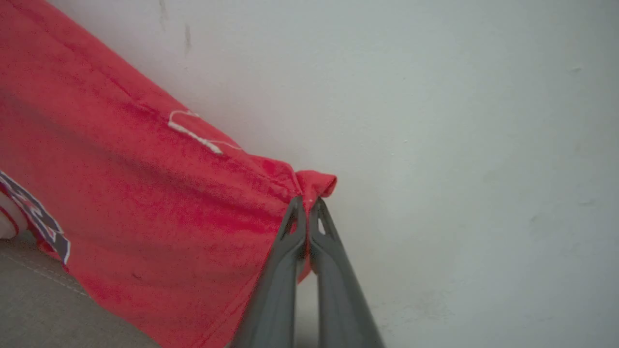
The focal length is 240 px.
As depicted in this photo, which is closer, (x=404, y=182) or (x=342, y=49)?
(x=342, y=49)

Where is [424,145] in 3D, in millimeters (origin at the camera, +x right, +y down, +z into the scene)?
(91, -21, 184)

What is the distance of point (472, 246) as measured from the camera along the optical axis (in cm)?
21.2

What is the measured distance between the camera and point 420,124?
0.180 meters

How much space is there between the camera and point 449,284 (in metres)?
0.234

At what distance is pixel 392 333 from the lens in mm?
288

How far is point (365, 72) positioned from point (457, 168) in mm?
106

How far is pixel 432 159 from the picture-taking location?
187 mm

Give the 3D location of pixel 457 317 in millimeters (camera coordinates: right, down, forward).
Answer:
(162, 157, 251)

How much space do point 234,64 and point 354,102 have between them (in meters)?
0.097

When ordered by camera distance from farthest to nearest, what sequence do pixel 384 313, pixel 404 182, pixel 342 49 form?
pixel 384 313 > pixel 404 182 > pixel 342 49

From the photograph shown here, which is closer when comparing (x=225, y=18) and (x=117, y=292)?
(x=225, y=18)

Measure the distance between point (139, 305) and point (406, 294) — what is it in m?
0.256

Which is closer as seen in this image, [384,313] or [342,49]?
[342,49]

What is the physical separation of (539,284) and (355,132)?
0.755ft

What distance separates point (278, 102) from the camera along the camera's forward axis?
190 millimetres

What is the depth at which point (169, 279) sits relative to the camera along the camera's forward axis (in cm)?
19.0

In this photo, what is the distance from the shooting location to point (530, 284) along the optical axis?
0.216 m

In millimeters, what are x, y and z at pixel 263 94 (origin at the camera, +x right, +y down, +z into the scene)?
(-36, -62, 190)

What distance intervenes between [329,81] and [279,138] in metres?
0.060

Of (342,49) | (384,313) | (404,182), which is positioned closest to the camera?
(342,49)

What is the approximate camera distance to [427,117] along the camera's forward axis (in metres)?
0.179

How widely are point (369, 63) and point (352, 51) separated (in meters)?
0.014
